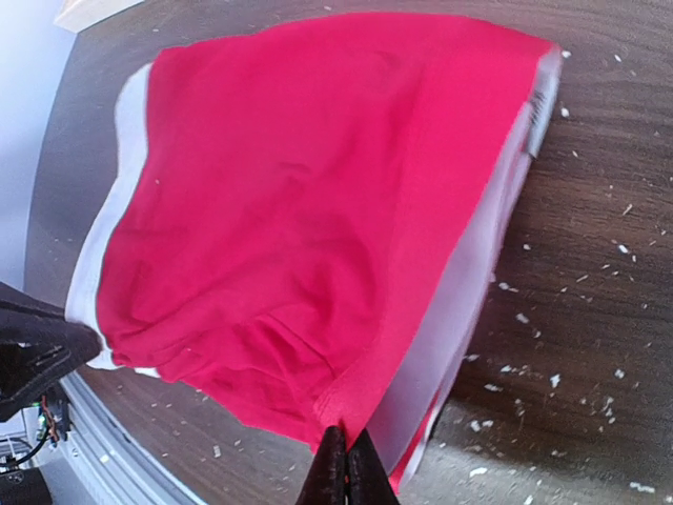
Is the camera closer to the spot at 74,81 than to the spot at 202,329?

nope

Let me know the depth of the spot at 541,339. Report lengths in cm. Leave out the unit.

10.6

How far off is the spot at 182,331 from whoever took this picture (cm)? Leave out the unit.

14.9

